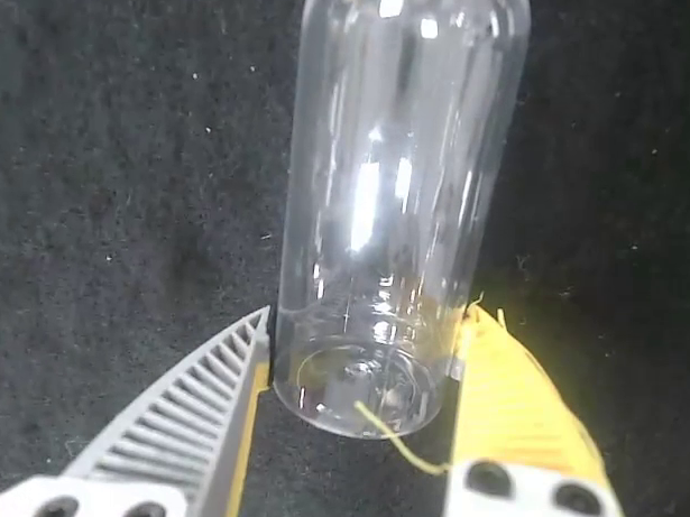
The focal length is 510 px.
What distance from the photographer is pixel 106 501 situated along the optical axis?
0.072 meters

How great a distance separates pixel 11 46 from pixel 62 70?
16 millimetres

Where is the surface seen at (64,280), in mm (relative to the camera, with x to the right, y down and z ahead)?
(-84, 7, 152)

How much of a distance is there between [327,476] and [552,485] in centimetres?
9.7

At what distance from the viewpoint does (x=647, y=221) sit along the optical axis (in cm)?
12.8

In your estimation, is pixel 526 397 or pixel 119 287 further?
pixel 119 287

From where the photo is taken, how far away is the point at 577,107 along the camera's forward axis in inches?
4.87

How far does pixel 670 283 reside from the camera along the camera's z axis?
0.131 m

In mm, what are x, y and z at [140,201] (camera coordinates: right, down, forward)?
(-57, -16, 142)

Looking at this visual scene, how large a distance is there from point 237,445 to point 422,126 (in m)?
0.071

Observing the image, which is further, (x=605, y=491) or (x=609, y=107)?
(x=609, y=107)

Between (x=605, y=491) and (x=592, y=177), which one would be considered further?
(x=592, y=177)

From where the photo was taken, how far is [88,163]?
141 millimetres

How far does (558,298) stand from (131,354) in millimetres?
124

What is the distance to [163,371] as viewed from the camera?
0.156m

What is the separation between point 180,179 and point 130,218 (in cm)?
1.9

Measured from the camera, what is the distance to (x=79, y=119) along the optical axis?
13.8 centimetres

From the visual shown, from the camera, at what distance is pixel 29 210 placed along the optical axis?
0.147 m

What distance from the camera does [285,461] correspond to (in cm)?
16.0

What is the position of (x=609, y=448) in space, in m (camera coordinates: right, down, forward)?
(0.074, 0.053, 0.146)
